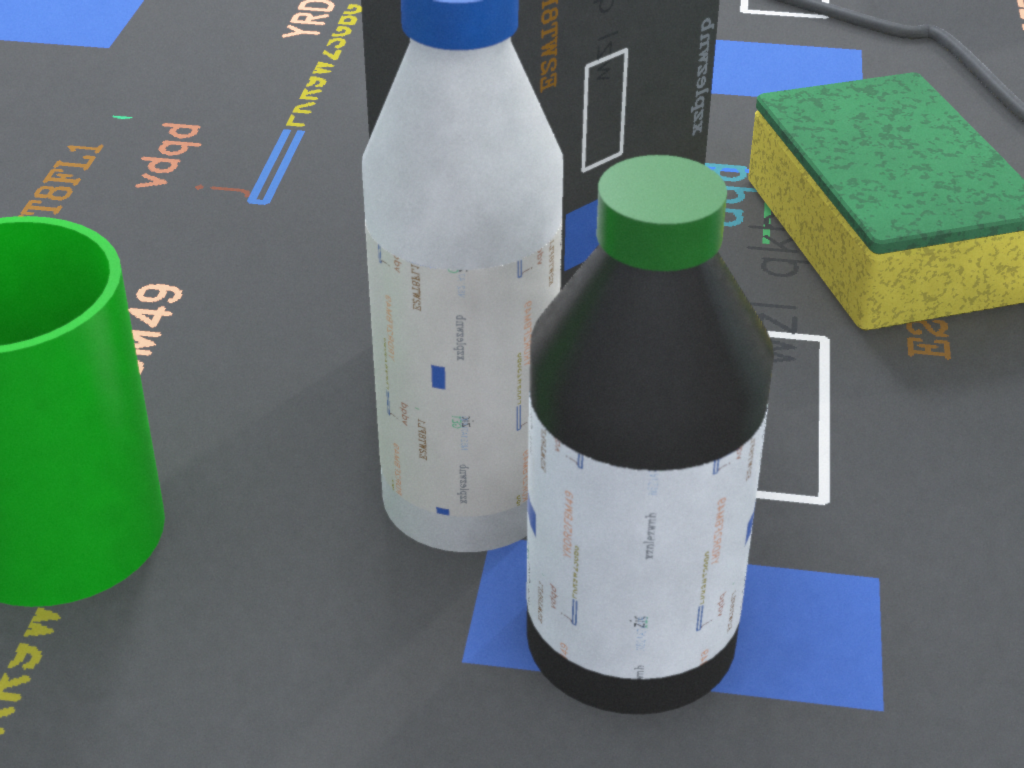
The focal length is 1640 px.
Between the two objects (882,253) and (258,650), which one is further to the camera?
(882,253)

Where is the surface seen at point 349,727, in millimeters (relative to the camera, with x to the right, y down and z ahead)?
(-45, 94, 451)

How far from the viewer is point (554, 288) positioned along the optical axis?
0.463 m

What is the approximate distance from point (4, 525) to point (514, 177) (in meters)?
0.176

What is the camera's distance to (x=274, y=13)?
790mm

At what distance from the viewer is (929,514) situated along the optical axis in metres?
0.518

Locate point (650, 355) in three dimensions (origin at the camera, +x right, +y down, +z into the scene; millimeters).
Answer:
(33, -7, 386)

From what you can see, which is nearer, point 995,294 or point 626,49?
point 626,49

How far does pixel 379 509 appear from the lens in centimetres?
51.9

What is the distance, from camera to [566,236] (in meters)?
0.535

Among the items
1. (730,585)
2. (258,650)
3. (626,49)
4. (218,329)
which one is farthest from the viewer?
(218,329)

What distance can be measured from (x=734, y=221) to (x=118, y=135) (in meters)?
0.264

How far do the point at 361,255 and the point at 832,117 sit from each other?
189 millimetres

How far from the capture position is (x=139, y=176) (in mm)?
674

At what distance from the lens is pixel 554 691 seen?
46.1 centimetres

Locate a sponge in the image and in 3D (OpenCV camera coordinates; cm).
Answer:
(891, 198), at (13.6, -6.6, 58.8)

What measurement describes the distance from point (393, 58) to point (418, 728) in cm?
20.2

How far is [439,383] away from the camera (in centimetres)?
46.3
